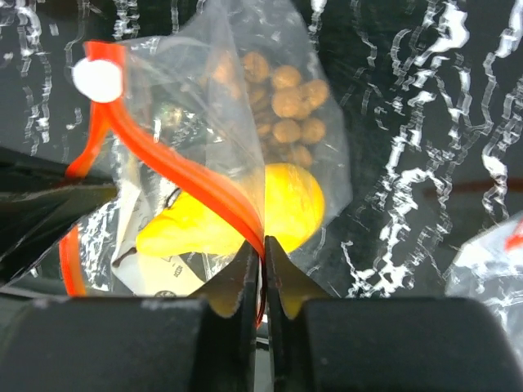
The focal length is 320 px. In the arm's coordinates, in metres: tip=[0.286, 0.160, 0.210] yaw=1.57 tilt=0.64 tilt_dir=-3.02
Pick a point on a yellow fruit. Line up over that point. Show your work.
Yellow fruit: at (185, 228)
Where the gripper would land: (279, 174)
Gap right in the image ~ -0.063 m
Gap up in the image ~ -0.021 m
Image right, in the arm's axes = (cos(yaw), sin(yaw)) = (cos(1.57), sin(1.57)) = (0.001, 1.000)
Image up, in the arm's axes = (-sin(yaw), cos(yaw)) = (-1.000, 0.001)
Move = gap right * image right + gap up * image up = -0.063 * (0.001, 1.000) + (-0.021) * (-1.000, 0.001) = (0.021, -0.063) m
Target = tip + move = (0.286, 0.160) + (0.021, -0.063) = (0.307, 0.097) m
Length of the move = sqrt(0.021**2 + (-0.063)**2) = 0.066 m
Lined up before the move (within 0.02 m)? 0.066 >= 0.02, so no
